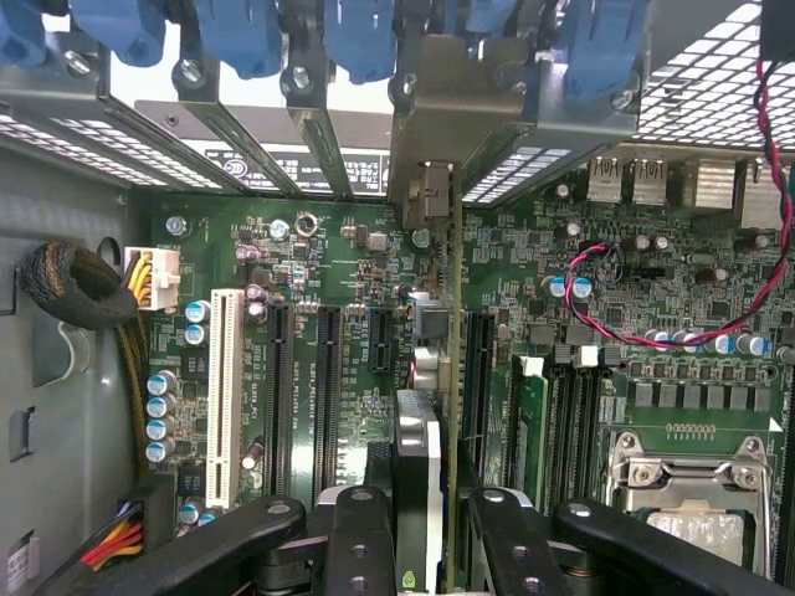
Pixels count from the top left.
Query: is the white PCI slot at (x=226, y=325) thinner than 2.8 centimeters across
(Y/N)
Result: Y
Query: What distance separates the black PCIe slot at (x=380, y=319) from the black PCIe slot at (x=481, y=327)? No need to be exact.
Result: 4 centimeters
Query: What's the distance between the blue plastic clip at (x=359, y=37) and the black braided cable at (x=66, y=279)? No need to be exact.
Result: 11 centimeters
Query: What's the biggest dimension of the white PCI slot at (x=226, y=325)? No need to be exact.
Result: 8 centimeters
